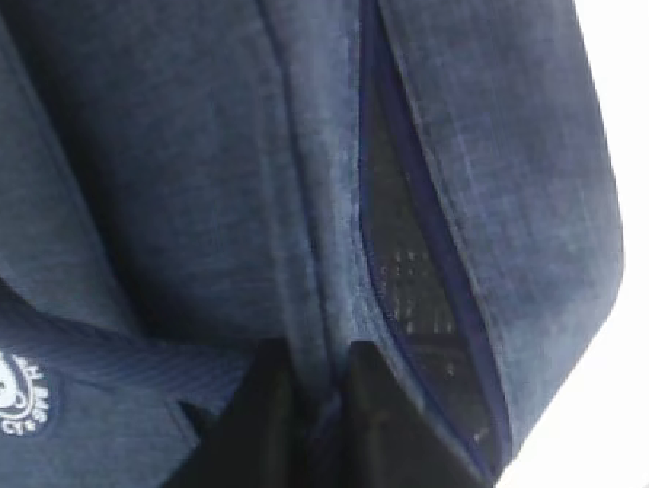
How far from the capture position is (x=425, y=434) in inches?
3.53

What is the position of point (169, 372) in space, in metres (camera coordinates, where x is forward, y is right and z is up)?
(0.114, -0.025, -0.020)

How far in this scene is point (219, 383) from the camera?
0.365 feet

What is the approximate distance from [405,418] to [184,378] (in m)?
0.04

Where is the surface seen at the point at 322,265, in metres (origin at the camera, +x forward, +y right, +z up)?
(0.101, 0.000, -0.003)

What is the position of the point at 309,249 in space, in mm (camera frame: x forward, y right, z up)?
(101, -2, -1)

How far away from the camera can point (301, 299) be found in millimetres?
102

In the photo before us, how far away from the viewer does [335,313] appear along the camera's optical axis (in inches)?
4.04

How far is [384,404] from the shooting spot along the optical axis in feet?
0.31

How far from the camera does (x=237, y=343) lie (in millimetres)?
116

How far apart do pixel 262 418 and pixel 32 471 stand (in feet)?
0.32

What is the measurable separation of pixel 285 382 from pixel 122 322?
0.04 metres

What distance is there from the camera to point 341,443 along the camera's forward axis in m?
0.10

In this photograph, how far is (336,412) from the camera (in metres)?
0.10

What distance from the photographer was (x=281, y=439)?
9.1 centimetres
